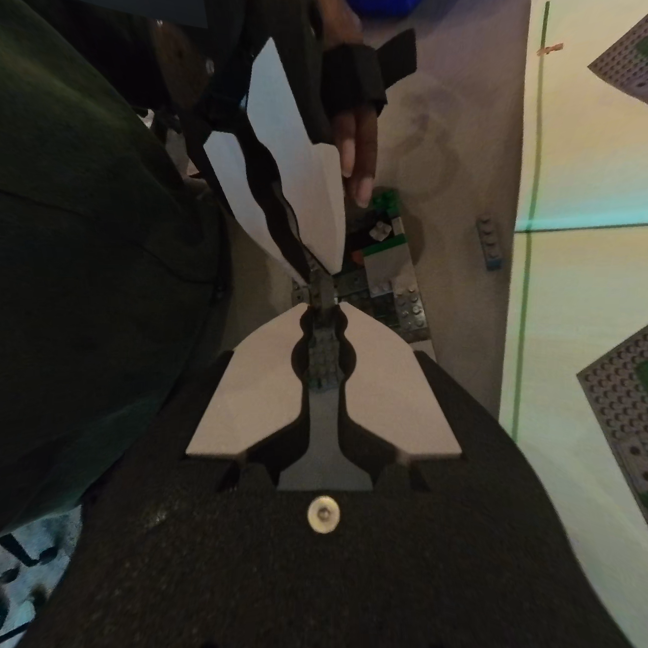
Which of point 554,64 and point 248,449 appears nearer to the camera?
point 248,449

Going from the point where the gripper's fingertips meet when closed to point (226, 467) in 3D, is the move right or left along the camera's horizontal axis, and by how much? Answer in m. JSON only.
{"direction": "left", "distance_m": 0.022}

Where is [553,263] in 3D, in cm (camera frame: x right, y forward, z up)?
(12.7, 15.1, 3.4)

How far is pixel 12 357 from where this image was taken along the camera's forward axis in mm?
155

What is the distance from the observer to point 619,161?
13.7cm

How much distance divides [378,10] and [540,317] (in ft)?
1.055

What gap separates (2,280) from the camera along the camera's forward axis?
0.152 m

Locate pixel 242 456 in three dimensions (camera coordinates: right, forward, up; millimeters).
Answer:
(-19, 63, -31)

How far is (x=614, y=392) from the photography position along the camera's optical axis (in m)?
0.129

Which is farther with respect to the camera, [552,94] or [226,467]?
[552,94]

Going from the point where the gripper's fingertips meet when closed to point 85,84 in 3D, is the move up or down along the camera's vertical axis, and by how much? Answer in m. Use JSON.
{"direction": "up", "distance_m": 0.176}

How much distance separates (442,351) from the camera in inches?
6.62

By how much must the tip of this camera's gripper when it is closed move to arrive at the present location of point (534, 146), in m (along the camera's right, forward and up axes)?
(0.121, 0.013, 0.094)

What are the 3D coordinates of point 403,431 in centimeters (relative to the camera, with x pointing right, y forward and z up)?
(2.0, 6.8, -2.7)

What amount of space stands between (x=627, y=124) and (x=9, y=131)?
0.338 meters

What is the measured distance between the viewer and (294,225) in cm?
25.0

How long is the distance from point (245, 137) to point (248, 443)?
139mm

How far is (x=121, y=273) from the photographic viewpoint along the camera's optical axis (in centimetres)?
19.8

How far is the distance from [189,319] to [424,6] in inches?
13.64

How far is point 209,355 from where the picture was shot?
257 mm

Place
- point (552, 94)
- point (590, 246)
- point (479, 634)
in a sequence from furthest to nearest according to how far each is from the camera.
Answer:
point (552, 94), point (590, 246), point (479, 634)

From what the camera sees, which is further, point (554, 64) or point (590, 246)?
point (554, 64)

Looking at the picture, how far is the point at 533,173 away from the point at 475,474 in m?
0.172

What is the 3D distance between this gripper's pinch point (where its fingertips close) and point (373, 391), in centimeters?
7.2

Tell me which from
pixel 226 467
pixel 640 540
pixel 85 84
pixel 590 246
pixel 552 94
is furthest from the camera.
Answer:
pixel 85 84

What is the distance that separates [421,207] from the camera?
0.198 m

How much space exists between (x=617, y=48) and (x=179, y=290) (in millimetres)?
333
